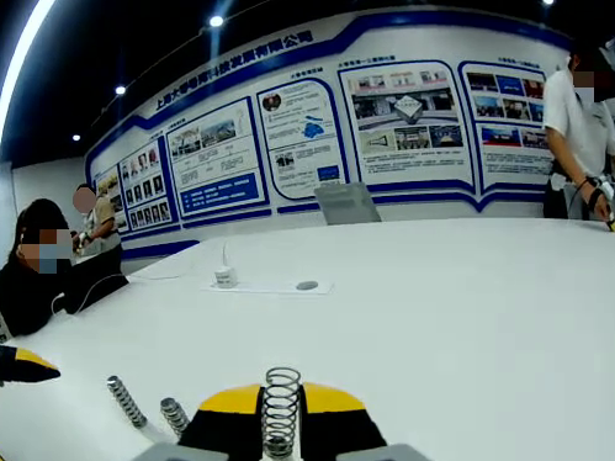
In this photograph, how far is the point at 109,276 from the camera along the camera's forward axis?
0.586m

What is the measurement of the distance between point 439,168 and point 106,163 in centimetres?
437.7

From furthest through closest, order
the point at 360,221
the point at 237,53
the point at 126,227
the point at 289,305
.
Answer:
the point at 126,227, the point at 237,53, the point at 360,221, the point at 289,305

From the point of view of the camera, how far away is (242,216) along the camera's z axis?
2530 millimetres

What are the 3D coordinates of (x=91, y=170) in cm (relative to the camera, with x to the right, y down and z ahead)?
(-368.6, -120.6, 328.6)

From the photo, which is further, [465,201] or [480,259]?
[465,201]

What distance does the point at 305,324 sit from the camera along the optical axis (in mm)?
324

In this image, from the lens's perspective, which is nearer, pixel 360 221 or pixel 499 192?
pixel 360 221

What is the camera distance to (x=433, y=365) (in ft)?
0.677

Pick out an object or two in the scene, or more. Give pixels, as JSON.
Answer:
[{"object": "spring", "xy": [279, 413]}]

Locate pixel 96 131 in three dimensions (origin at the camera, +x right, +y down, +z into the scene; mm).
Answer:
(-3425, -1833, 3047)

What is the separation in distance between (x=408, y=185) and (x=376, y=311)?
1.844m

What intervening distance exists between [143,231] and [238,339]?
3.543m

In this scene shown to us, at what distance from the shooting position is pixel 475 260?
1.479ft

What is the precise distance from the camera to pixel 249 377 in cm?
22.8

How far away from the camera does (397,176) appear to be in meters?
1.973

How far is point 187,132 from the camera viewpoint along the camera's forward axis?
8.151 ft

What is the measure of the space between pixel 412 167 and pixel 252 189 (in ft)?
4.761
